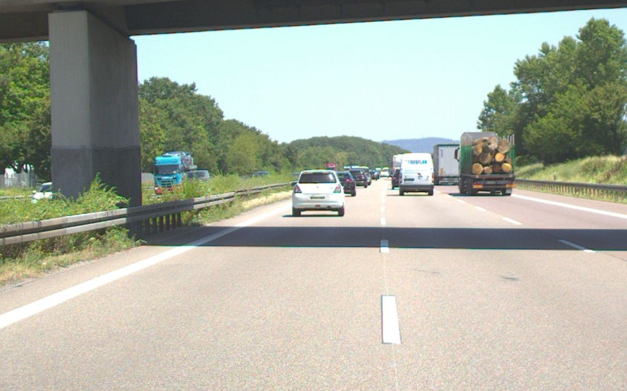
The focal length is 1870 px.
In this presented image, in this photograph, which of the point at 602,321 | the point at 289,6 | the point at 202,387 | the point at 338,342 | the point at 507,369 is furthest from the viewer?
the point at 289,6

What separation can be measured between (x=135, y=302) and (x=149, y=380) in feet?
27.0

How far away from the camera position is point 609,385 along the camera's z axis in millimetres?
13234

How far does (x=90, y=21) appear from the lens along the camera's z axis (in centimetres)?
4102

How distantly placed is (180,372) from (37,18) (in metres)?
35.8

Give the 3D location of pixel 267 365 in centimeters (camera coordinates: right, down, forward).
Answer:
(-35, 131, 1455)

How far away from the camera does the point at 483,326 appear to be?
1808 centimetres

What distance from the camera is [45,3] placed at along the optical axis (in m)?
41.5

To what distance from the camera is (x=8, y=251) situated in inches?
1061

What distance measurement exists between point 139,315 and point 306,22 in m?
27.1

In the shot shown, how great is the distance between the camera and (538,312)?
66.0ft

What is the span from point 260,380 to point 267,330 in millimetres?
4280

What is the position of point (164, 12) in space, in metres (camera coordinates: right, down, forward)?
(-3.75, -4.60, 47.39)

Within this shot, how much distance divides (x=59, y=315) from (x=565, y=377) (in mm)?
7488

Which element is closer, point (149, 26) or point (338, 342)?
point (338, 342)

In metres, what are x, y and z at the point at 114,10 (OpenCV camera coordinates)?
(-4.54, -4.21, 42.94)

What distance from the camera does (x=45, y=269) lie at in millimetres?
27179

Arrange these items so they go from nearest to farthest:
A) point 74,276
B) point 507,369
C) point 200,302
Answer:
point 507,369
point 200,302
point 74,276

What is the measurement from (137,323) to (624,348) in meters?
5.29

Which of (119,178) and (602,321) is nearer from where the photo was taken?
(602,321)

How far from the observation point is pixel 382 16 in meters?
45.5

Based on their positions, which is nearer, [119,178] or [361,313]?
[361,313]

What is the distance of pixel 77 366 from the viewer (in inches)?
582
